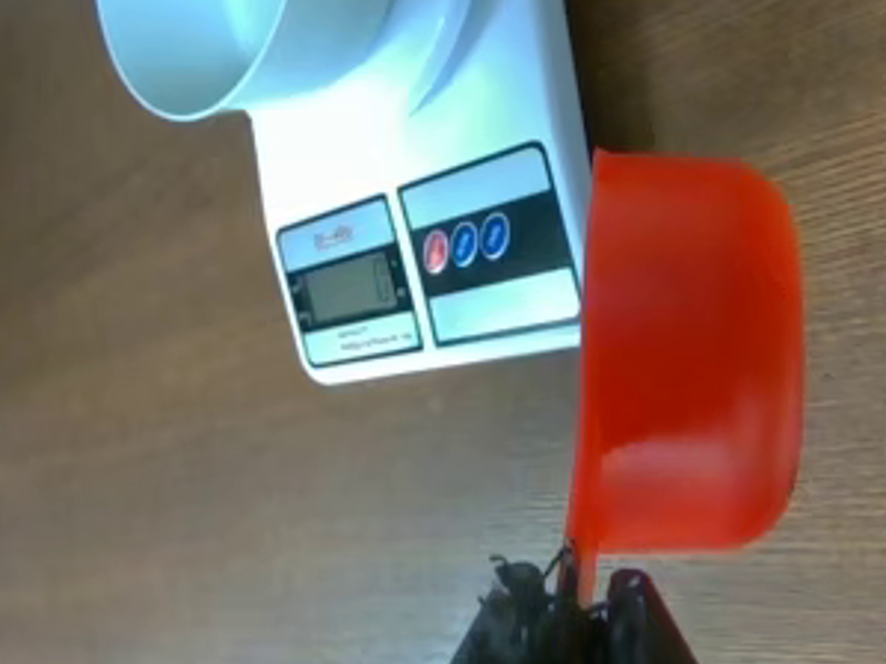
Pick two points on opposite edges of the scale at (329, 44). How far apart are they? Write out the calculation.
Real size: about 14.5 cm
Edges: (125, 79), (561, 6)
Size in the image = sqrt((561 - 125)^2 + (79 - 6)^2) = 442 px
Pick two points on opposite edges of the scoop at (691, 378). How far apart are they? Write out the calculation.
Real size: about 4.3 cm
Edges: (680, 550), (706, 160)
Size in the image = sqrt((706 - 680)^2 + (550 - 160)^2) = 391 px
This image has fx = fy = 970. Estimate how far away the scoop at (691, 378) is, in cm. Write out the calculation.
Depth = focal length * real size / size in the image = 970 * 4.3 / 391 = 10.7 cm
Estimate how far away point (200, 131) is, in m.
0.447
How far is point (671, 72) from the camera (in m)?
0.282
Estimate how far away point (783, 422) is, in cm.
10.0
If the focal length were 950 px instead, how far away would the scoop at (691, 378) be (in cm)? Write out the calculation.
Depth = focal length * real size / size in the image = 950 * 4.3 / 391 = 10.4 cm
